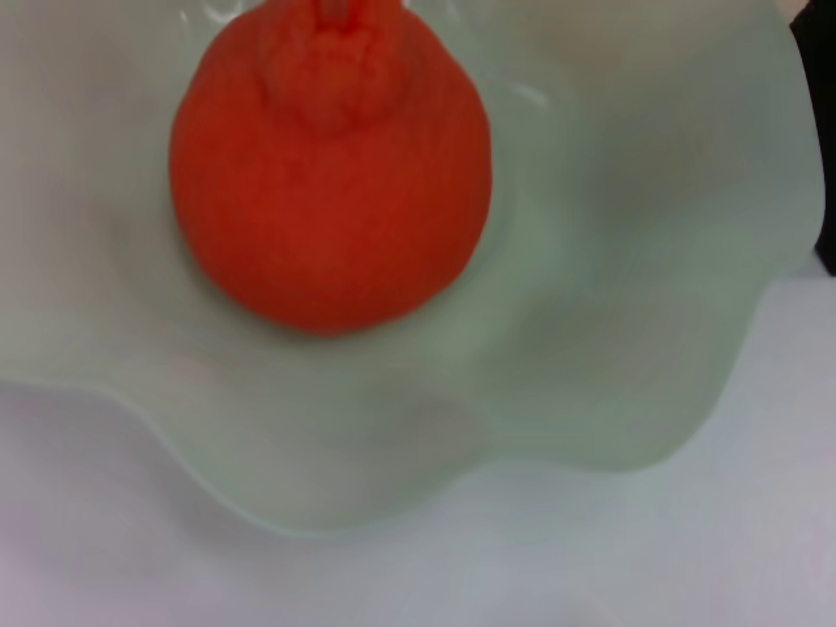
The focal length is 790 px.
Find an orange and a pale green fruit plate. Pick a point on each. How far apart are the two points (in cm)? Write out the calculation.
Orange: pixel (328, 170), depth ≈ 16.9 cm
Pale green fruit plate: pixel (627, 353), depth ≈ 19.0 cm
Difference across the image ≈ 8.0 cm
Depth difference = 19.0 - 16.9 = 2.1 cm
Distance = sqrt(difference across the image^2 + depth difference^2) = sqrt(8.0^2 + 2.1^2) = 8.3 cm
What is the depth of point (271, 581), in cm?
19.0
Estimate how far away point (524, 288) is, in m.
0.224
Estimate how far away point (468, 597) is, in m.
0.197
